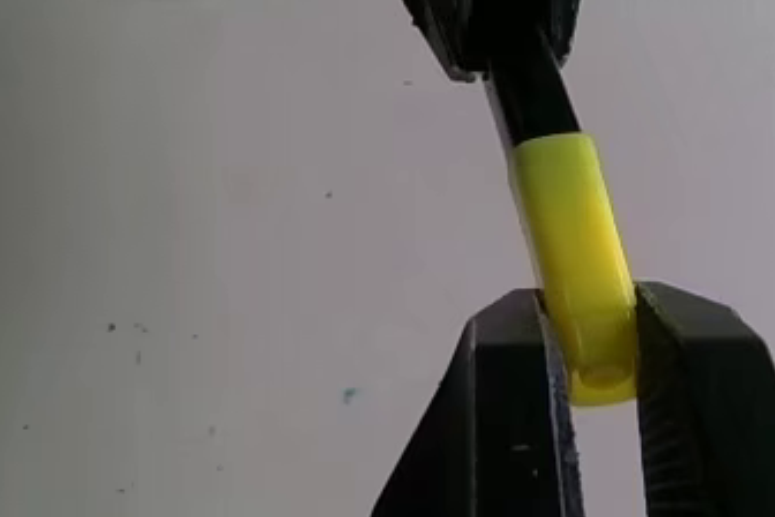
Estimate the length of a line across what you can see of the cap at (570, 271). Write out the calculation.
Real span ≈ 1.0 cm
Endpoints: (537, 281), (626, 257)
Span in pixels = sqrt((626 - 537)^2 + (281 - 257)^2) = 92 px
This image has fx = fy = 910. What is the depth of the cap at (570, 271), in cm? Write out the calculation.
Depth = focal length * real span / span in pixels = 910 * 1.0 / 92 = 9.9 cm
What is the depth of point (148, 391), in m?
0.198
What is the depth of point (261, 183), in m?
0.236
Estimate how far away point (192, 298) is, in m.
0.214
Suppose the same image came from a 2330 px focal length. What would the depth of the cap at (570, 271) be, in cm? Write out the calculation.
Depth = focal length * real span / span in pixels = 2330 * 1.0 / 92 = 25.3 cm
